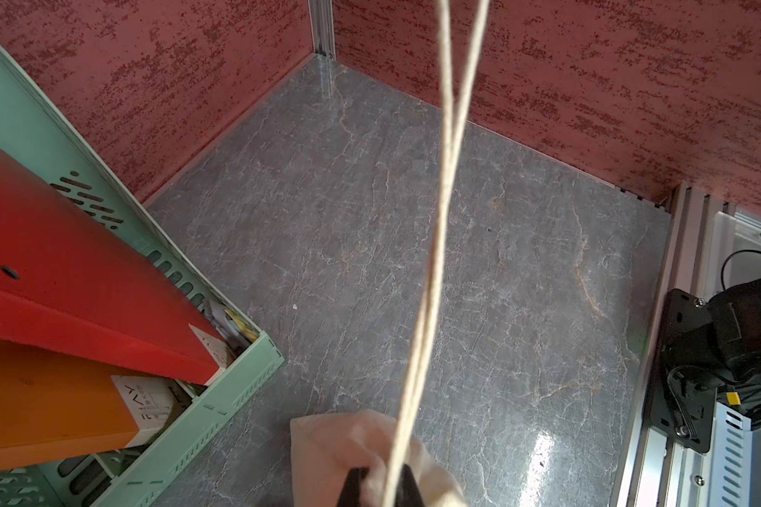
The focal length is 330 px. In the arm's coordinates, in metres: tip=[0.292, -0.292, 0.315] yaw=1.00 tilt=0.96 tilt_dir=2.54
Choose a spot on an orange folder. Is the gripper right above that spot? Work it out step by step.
Orange folder: at (11, 405)
Spot straight below the gripper: (379, 482)
Gap right in the image ≈ -0.231 m
Gap up in the image ≈ 0.042 m
Image right, in the arm's axes = (cos(yaw), sin(yaw)) = (cos(1.00), sin(1.00)) = (0.540, 0.841)
Image up, in the arm's axes = (-sin(yaw), cos(yaw)) = (-0.841, 0.540)
Move = gap right × image right + gap up × image up = -0.231 × (0.540, 0.841) + 0.042 × (-0.841, 0.540) = (-0.160, -0.172) m
Target = tip + move = (0.292, -0.292) + (-0.160, -0.172) = (0.132, -0.464) m
Distance to move = √((-0.160)² + (-0.172)²) = 0.235 m
Lined up (within 0.02 m)? 0.235 ≥ 0.02, so no
